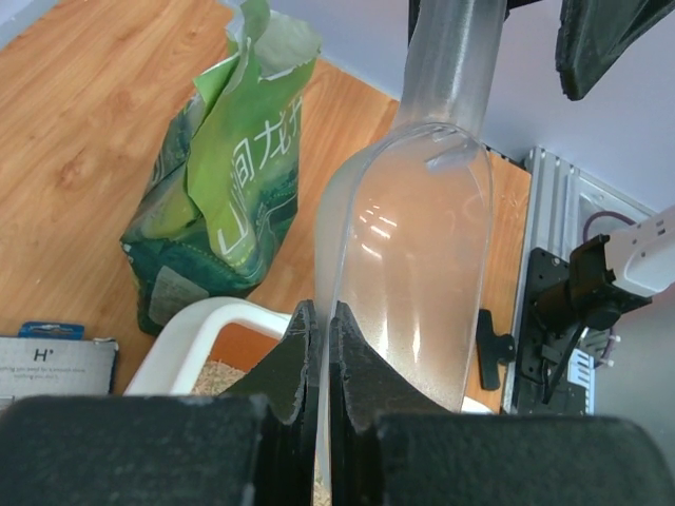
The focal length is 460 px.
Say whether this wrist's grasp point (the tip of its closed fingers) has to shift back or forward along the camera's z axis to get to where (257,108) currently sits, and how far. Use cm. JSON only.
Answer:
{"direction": "forward", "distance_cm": 18.2}

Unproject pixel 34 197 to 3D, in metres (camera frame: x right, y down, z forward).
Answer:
(-0.312, -0.057, 0.459)

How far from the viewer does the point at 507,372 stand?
1.857 ft

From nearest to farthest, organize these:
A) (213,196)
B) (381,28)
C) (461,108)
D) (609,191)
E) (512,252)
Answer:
(461,108) < (213,196) < (512,252) < (381,28) < (609,191)

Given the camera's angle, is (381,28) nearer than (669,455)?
No

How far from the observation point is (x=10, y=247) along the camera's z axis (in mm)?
431

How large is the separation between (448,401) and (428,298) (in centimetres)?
3.5

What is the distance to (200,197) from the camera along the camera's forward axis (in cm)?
26.6

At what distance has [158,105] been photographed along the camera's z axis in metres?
0.56

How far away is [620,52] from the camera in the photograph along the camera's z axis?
138mm

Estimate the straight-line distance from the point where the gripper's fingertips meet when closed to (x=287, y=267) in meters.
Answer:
0.38

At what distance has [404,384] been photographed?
3.31 inches

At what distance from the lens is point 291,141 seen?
1.293 ft

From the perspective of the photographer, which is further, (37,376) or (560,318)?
(560,318)

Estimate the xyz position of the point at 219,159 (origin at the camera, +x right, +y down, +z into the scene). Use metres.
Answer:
(-0.075, -0.059, 0.289)

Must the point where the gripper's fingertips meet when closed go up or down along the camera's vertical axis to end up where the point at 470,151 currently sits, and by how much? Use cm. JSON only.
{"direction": "up", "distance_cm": 5.1}

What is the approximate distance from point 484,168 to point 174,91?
1.737 ft

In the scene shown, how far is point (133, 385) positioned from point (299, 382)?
268 millimetres

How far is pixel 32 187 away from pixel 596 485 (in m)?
0.55

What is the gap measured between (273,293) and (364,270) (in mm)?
363

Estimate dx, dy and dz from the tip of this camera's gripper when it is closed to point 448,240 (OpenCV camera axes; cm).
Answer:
(4.2, -2.3, 0.6)

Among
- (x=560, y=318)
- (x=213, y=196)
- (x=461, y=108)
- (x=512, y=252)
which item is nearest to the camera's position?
(x=461, y=108)

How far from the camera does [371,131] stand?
2.189ft

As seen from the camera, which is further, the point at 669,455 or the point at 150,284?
the point at 669,455

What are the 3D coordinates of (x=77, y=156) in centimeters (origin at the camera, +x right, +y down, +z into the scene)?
(-28.6, -10.6, 49.4)

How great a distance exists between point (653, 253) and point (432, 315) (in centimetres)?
40.1

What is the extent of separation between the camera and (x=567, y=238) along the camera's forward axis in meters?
0.71
